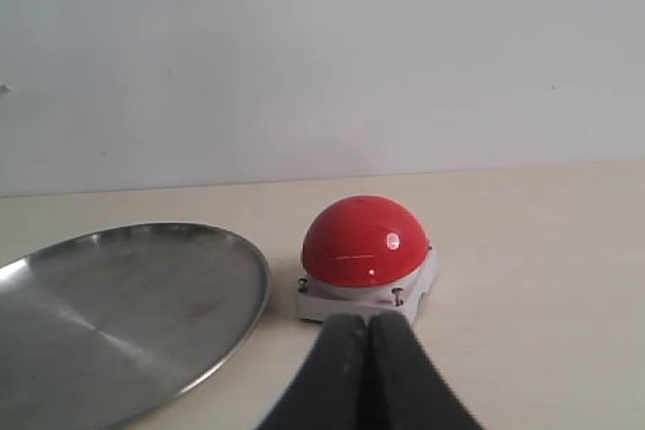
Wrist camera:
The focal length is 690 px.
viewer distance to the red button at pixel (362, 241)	465mm
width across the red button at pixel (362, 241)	86mm
